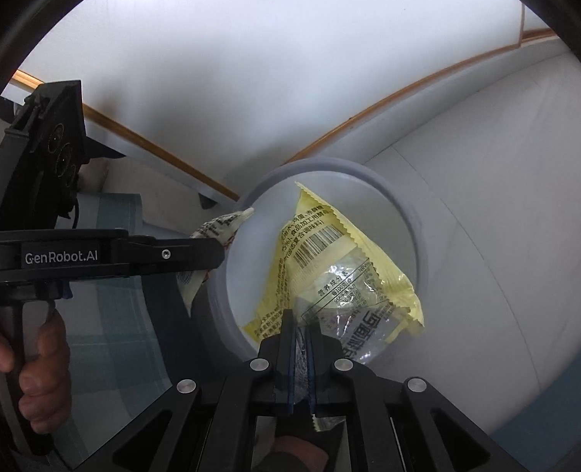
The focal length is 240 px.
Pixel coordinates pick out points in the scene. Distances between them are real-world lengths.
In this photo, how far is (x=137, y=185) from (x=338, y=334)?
3.624ft

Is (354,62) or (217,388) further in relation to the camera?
(354,62)

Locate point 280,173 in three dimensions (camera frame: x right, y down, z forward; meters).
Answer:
(-0.009, -0.056, 0.208)

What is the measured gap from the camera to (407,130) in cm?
36.3

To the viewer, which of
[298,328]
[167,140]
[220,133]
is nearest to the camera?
[298,328]

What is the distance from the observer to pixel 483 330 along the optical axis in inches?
10.01

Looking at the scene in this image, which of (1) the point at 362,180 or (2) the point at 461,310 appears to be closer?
(1) the point at 362,180

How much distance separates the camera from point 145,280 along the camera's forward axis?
1.037 feet

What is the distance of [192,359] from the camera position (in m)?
0.31

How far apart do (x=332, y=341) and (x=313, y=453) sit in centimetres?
29.7

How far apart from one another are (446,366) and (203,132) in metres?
0.46

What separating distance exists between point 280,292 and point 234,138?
0.20 metres

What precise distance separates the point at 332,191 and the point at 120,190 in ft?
4.04

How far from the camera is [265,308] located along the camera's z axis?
0.14 m

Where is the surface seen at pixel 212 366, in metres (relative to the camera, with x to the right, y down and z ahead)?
(-0.134, 0.216, 0.340)

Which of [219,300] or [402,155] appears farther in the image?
[402,155]

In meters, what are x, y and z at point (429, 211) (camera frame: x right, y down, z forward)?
(0.231, -0.045, 0.345)

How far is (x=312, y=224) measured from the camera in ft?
0.40

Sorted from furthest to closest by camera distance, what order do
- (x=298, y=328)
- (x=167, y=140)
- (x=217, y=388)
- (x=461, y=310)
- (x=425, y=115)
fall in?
(x=425, y=115) → (x=461, y=310) → (x=167, y=140) → (x=298, y=328) → (x=217, y=388)

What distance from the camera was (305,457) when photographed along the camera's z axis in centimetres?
21.6

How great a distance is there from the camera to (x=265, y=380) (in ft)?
0.23

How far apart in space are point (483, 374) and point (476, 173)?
0.35 meters

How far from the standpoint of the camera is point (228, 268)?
0.23 m
